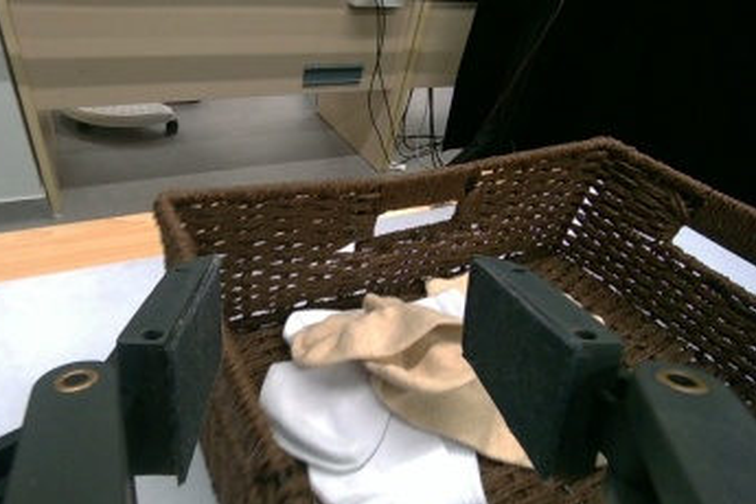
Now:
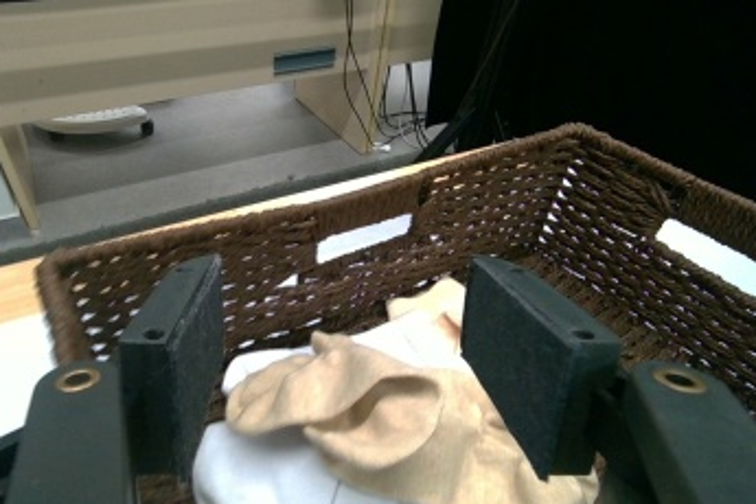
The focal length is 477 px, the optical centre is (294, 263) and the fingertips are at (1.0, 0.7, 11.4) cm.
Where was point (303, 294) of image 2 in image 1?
[358, 261]
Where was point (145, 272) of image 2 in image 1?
[235, 220]
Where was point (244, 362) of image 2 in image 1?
[301, 317]
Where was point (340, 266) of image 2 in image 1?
[392, 240]
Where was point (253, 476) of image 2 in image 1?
[314, 405]
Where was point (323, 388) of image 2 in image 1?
[381, 334]
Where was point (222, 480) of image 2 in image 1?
[287, 406]
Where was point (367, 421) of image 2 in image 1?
[420, 363]
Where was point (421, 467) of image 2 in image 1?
[462, 410]
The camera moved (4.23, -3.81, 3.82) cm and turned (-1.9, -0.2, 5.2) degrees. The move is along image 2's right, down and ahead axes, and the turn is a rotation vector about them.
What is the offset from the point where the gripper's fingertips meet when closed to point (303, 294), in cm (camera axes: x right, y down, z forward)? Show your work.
Match in image 1: (358, 261)
Lens distortion: small
Corrected for the turn = (358, 261) rotated by (1.9, 0.2, -5.2) degrees = (359, 239)
Parallax in x = 359 − 303 = 56 px
Pixels from centre = 359 − 294 = 65 px
Depth = (focal length × move right − pixels from centre × move ahead) ÷ parallax = (477 × 4.23 − 65 × 3.82) ÷ 56 = (2017.71 − 248.3) ÷ 56 = 1769.41 ÷ 56 = 31.6 cm
Right of the camera = (x − centre x) × depth ÷ focal length = (303 − 294) × 31.6 ÷ 477 = 0.6 cm
Down from the camera = (y − centre y) × depth ÷ focal length = (294 − 263) × 31.6 ÷ 477 = 2.1 cm
Offset = (right, down, depth) − fingertips = (0.6, 2.1, 31.6) − (1.0, 0.7, 11.4) = (-0.4, 1.4, 20.2) cm
Would closing now pinch that exact spot? no
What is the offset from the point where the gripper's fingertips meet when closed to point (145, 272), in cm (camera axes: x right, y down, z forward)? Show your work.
Match in image 1: (235, 220)
Lens distortion: small
Corrected for the turn = (235, 220) rotated by (1.9, 0.2, -5.2) degrees = (232, 210)
Parallax in x = 232 − 145 = 87 px
Pixels from centre = 232 − 294 = -62 px
Depth = (focal length × move right − pixels from centre × move ahead) ÷ parallax = (477 × 4.23 − (-62) × 3.82) ÷ 87 = (2017.71 − (-236.84)) ÷ 87 = 2254.55 ÷ 87 = 25.9 cm
Right of the camera = (x − centre x) × depth ÷ focal length = (145 − 294) × 25.9 ÷ 477 = -8.1 cm
Down from the camera = (y − centre y) × depth ÷ focal length = (272 − 263) × 25.9 ÷ 477 = 0.5 cm
Offset = (right, down, depth) − fingertips = (-8.1, 0.5, 25.9) − (1.0, 0.7, 11.4) = (-9.1, -0.2, 14.5) cm
Would closing now pinch that exact spot? no
